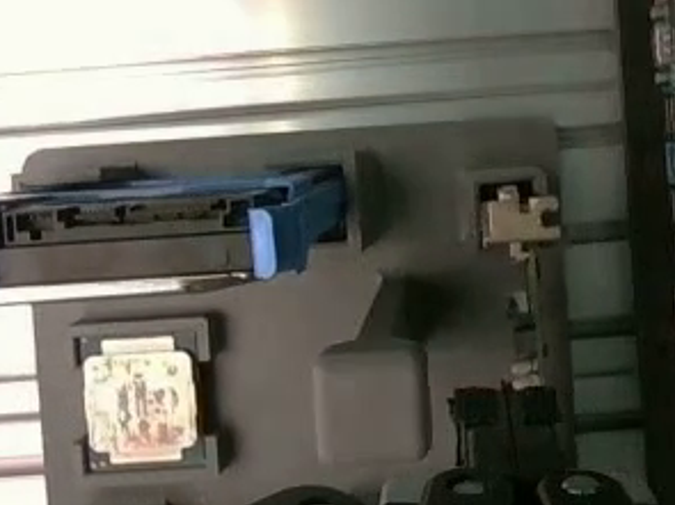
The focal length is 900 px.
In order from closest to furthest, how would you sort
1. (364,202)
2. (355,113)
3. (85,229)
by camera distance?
(85,229) < (364,202) < (355,113)

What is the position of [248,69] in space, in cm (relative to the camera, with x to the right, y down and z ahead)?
(-3.6, -7.6, 37.3)

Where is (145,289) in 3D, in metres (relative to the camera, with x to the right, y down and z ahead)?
(-0.046, 0.008, 0.230)

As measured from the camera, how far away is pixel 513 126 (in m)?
0.358

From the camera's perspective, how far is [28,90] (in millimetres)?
386

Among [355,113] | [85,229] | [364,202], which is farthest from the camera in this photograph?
[355,113]

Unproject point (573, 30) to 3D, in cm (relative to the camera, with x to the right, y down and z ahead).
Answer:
(9.6, -9.1, 35.5)

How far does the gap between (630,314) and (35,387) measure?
249 millimetres

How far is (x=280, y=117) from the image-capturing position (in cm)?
37.5

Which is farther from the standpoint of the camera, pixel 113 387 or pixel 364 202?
pixel 113 387

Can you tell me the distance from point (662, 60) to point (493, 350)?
0.134 meters

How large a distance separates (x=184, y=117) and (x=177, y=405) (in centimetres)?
11.5

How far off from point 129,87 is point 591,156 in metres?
0.193

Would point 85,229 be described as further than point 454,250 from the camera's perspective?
No

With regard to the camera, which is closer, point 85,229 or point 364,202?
point 85,229

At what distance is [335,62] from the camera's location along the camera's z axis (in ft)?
1.209

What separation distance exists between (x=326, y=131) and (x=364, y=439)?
0.164 metres

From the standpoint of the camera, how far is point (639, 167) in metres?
0.343

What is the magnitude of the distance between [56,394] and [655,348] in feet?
0.801

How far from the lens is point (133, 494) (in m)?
0.392

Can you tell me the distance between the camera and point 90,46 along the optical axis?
0.380m

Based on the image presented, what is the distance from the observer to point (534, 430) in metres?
0.144

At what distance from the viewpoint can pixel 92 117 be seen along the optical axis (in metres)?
0.384
